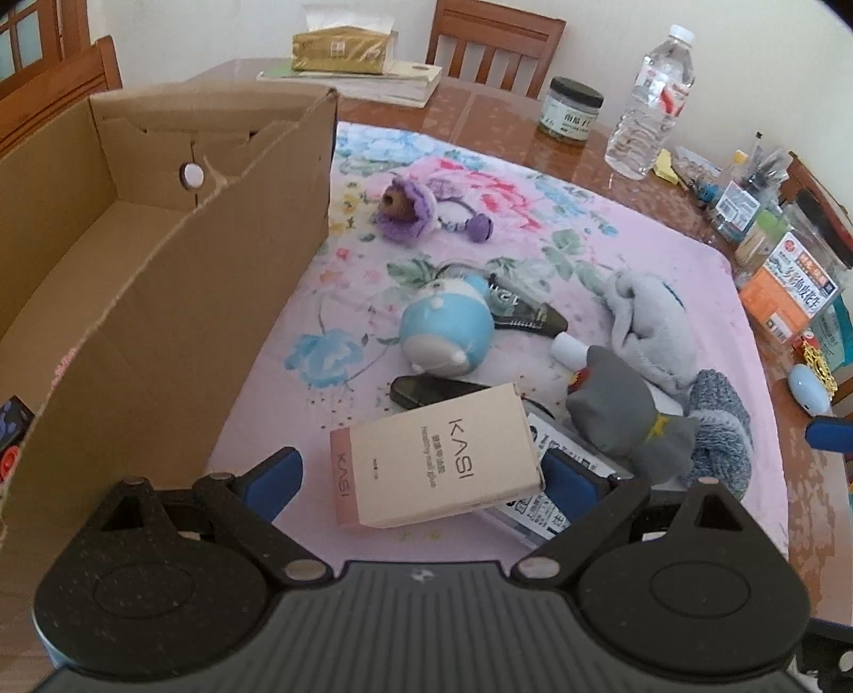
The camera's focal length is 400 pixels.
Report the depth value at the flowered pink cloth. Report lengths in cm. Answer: Around 20.3 cm.
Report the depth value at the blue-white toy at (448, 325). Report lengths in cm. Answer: Around 17.5 cm.
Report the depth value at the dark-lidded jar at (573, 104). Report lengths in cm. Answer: Around 38.7 cm.
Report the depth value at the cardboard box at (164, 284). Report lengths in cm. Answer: Around 9.5 cm.
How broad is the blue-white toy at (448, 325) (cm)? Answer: Around 4.4 cm.
